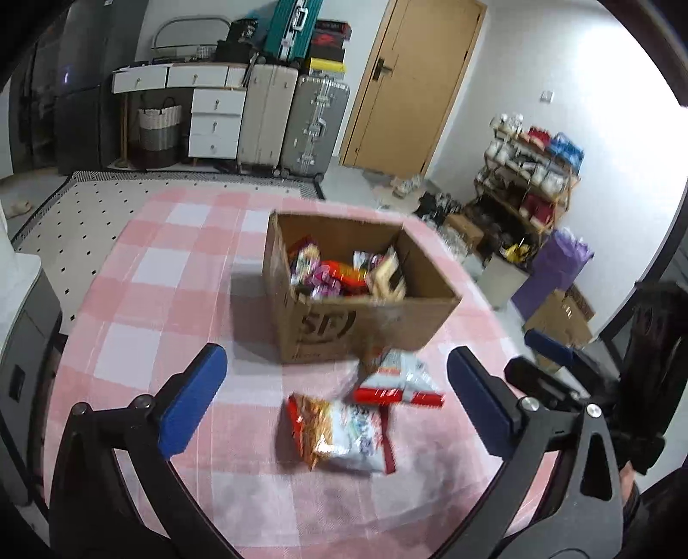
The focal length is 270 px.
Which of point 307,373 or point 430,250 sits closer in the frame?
point 307,373

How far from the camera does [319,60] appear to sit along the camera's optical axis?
5.126 ft

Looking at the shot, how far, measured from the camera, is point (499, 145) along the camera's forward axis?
5.266 ft

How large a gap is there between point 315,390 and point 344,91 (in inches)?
80.28

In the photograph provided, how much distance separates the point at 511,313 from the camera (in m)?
1.504

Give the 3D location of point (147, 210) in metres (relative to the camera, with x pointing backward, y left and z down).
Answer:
(-0.475, 0.424, -0.138)

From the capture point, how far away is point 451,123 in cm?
233.0

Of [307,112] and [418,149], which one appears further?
[418,149]

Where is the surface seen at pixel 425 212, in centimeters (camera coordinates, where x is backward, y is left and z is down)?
(-196.9, -72.0, -46.8)

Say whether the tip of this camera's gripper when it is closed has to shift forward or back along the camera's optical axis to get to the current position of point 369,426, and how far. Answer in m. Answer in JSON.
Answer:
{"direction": "forward", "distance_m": 0.120}

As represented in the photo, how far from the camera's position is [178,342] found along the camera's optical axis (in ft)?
0.975

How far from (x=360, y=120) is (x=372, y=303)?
2514mm

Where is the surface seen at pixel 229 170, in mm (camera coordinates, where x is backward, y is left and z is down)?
(-1919, 855, -824)

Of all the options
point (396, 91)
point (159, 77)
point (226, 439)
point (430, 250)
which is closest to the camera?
point (226, 439)

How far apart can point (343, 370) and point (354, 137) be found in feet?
8.307

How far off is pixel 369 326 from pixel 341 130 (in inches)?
97.88

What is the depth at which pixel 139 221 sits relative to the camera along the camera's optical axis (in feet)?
1.448

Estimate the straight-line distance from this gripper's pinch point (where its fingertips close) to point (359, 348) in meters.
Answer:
0.215

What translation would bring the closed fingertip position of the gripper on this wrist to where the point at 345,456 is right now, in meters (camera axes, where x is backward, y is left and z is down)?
(-0.084, -0.011, 0.148)

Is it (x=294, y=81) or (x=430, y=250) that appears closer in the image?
(x=430, y=250)

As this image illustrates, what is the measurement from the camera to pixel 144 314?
1.001ft

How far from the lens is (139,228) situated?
428 mm

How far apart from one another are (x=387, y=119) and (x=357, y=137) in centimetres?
36.6

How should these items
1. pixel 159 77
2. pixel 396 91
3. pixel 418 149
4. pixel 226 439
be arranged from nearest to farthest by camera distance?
pixel 226 439, pixel 159 77, pixel 396 91, pixel 418 149

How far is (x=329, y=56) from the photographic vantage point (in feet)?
5.142

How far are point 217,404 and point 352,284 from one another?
0.755ft

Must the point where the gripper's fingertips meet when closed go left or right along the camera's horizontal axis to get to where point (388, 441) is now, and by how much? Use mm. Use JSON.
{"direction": "right", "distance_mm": 60}
